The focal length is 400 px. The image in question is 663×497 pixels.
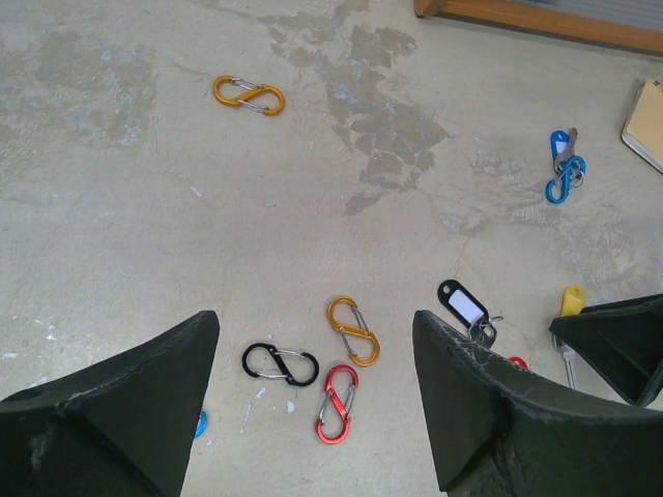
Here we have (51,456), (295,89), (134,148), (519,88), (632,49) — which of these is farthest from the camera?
(632,49)

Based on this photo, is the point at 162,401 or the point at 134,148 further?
the point at 134,148

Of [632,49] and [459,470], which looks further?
[632,49]

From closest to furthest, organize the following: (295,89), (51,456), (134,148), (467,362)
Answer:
(51,456)
(467,362)
(134,148)
(295,89)

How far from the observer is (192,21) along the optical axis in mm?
296

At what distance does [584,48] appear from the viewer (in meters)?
0.40

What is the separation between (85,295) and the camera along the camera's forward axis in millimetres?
243

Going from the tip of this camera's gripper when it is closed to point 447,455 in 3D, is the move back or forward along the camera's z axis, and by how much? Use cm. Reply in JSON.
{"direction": "back", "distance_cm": 4.4}

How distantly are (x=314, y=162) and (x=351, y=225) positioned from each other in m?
0.06

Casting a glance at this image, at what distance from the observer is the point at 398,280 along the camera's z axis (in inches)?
11.85

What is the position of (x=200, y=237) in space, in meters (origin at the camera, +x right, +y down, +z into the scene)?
(-0.091, -0.010, 0.268)

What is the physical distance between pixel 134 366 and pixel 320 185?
0.734ft

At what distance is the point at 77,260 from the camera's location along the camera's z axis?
24.6cm

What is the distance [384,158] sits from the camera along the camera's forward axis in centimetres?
31.7

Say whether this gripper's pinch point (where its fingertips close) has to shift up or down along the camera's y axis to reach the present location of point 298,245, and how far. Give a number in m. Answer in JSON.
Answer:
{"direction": "up", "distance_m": 0.029}

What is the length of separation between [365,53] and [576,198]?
0.23m

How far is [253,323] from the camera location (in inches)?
10.52

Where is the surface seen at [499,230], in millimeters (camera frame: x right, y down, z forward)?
(136, -18, 334)

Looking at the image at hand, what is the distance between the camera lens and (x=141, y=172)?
0.872 ft

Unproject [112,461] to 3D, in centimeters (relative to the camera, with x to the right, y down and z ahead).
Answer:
(-4.3, 4.0, 7.7)

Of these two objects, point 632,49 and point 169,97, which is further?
point 632,49

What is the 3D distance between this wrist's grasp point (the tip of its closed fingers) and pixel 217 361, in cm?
13.6

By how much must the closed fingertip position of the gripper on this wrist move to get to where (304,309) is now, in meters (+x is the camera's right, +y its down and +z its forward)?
(-0.014, 0.014, 0.130)

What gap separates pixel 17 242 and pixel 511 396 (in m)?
0.28

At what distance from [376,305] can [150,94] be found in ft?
0.71

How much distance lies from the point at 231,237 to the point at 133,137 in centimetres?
9.4

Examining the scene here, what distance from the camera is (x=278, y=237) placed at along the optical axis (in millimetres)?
282
